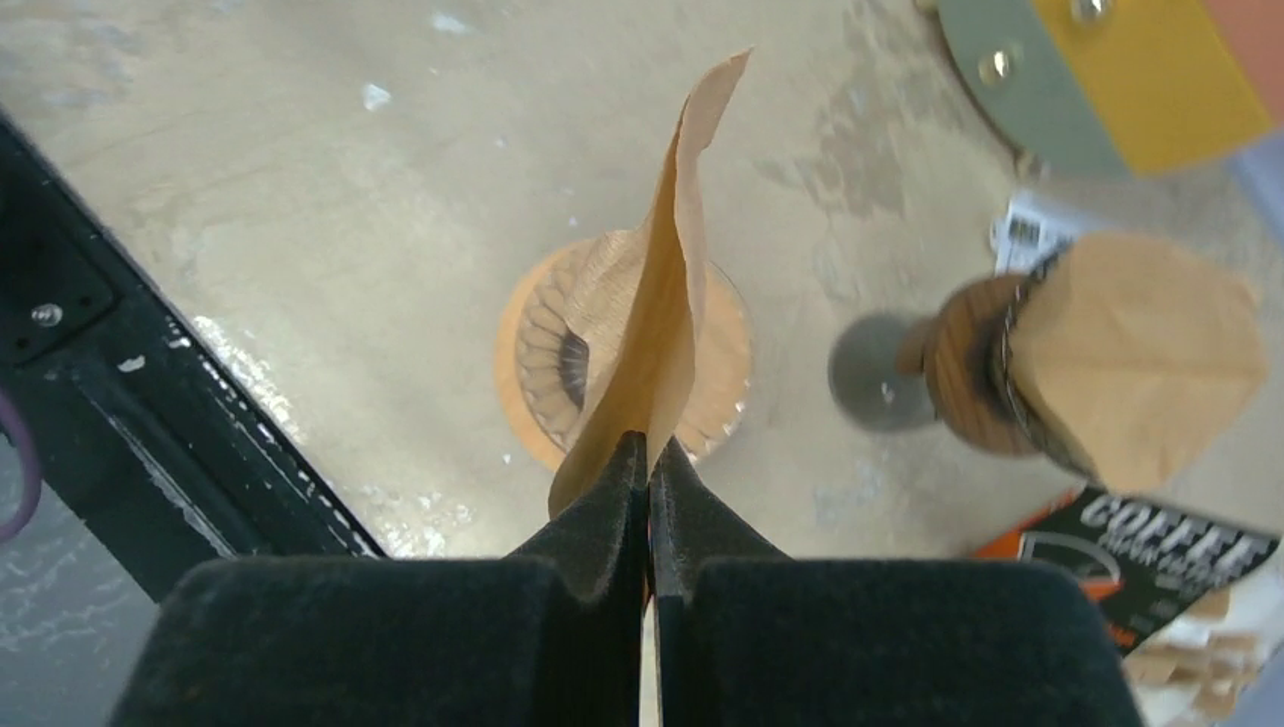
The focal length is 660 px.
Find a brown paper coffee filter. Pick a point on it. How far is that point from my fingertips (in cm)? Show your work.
Where the fingertips would meet: pixel (647, 441), depth: about 15.0 cm
Brown paper coffee filter: pixel (1139, 356), depth: about 27.7 cm
Forward = object depth - fingertip depth = 27.7 - 15.0 = 12.7 cm
Right of the fingertips: about 20.8 cm
Down from the fingertips: about -2.3 cm
Total distance = sqrt(forward^2 + right^2 + down^2) = sqrt(12.7^2 + 20.8^2 + (-2.3)^2) = 24.5 cm
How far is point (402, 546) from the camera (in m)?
0.42
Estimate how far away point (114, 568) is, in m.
0.39
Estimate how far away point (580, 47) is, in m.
0.45
